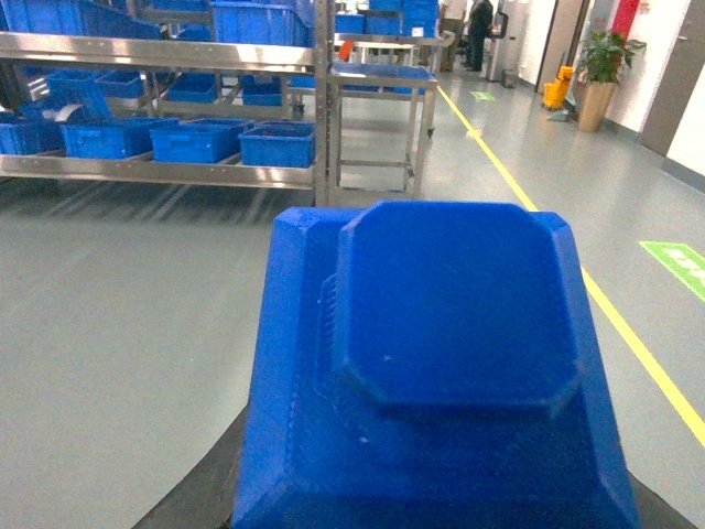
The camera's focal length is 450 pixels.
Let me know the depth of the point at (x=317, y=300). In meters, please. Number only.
0.066
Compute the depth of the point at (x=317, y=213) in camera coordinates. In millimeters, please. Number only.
77
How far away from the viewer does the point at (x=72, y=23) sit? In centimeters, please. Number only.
187.3
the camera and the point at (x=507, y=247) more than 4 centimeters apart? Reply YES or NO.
YES
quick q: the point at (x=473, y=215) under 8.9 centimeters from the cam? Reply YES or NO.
YES
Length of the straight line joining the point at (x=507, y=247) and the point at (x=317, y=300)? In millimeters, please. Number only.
29
